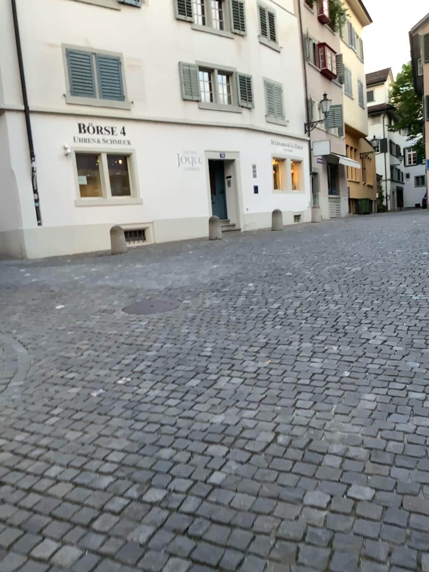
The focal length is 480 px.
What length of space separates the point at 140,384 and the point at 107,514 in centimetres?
149

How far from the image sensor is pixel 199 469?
2416 millimetres

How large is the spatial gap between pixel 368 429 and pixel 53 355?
307cm

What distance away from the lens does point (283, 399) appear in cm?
310

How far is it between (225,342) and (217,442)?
1.84m

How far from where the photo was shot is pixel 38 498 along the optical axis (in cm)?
233

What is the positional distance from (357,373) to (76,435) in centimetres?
195

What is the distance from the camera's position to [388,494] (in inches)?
81.9

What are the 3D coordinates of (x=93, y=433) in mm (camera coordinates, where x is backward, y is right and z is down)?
(-2906, -729, 937)

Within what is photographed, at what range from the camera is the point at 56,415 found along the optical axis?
10.5ft

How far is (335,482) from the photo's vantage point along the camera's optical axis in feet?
7.19

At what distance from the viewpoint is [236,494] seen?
7.19 ft

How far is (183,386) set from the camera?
3498 mm

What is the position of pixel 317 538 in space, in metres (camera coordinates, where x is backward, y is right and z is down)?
(-1.85, 0.40, 1.01)

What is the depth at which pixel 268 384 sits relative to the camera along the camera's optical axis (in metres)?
3.38

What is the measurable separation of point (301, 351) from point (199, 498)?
202cm

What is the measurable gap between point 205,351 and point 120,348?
0.88m

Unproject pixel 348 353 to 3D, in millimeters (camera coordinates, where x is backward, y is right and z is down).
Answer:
(-3818, 1081, 587)
